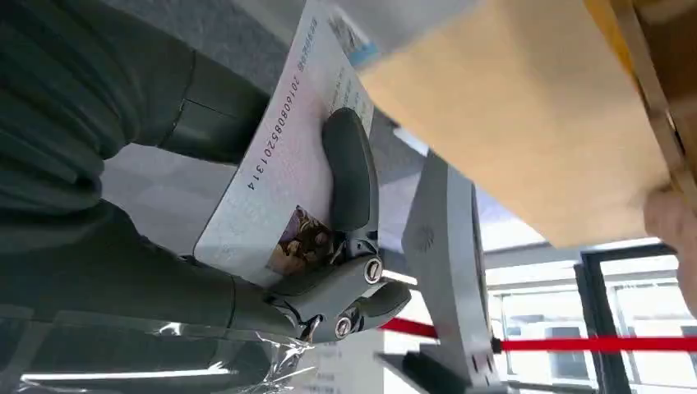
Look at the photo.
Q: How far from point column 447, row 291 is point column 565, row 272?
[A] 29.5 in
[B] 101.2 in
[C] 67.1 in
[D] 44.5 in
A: B
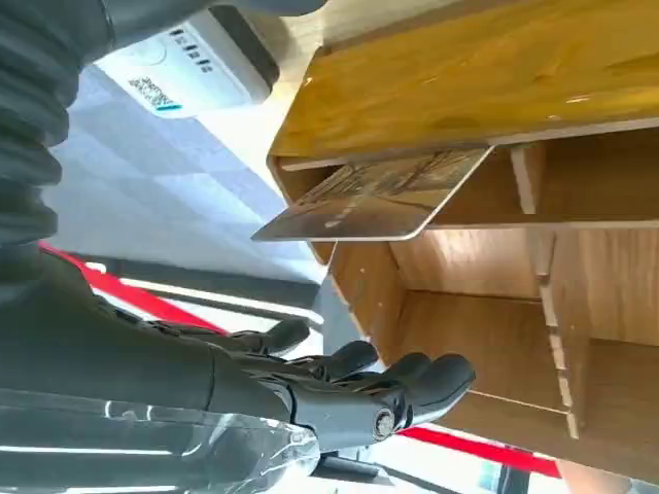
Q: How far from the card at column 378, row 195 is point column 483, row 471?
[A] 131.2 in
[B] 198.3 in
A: A
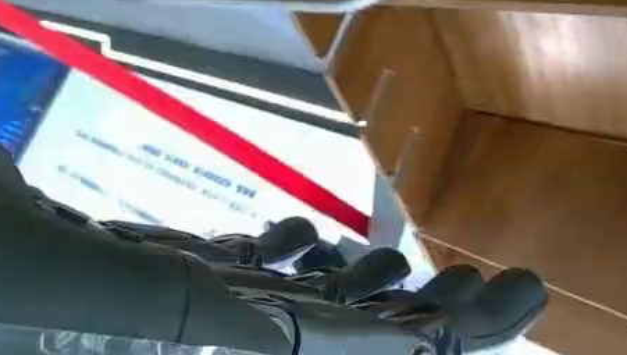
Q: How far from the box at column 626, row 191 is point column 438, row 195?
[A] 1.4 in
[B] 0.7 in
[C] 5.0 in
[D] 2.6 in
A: D
